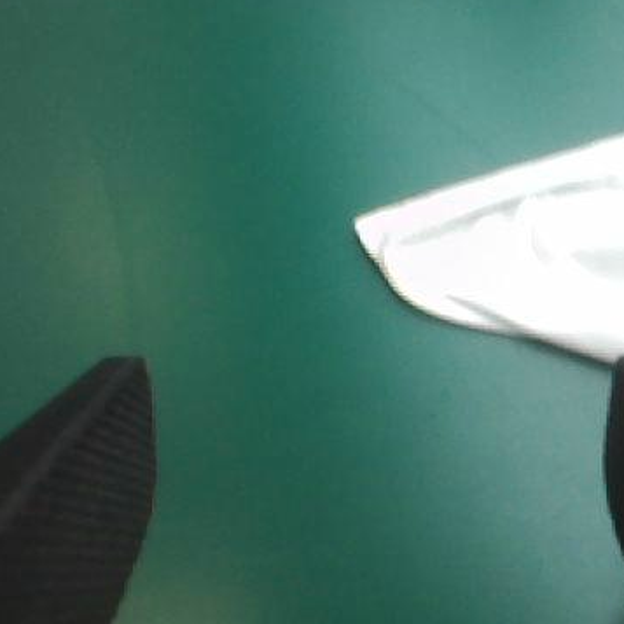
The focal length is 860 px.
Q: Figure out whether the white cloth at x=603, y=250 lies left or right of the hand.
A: Right.
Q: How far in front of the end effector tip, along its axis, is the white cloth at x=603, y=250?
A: 0.325 m.
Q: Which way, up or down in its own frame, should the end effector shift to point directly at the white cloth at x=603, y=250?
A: Down.
